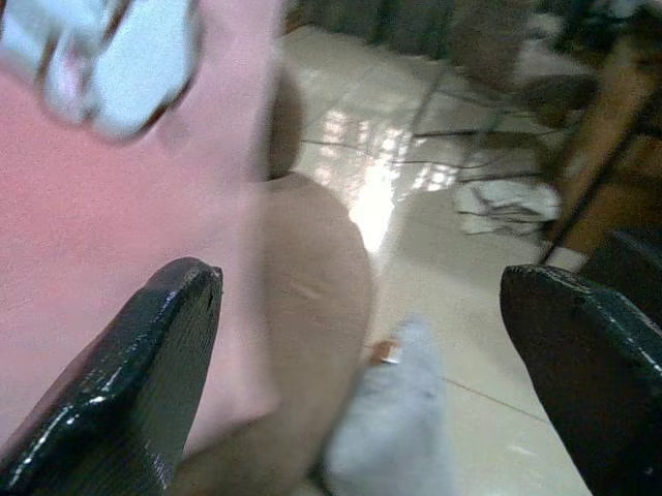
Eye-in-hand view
Measured from the camera, the spot at <423, 383> is 525 mm away.
The distance from the camera to the spot at <184, 311> is 74 mm.
Given the spot at <155, 374> and the spot at <313, 398>, the farther one from the lens is the spot at <313, 398>.
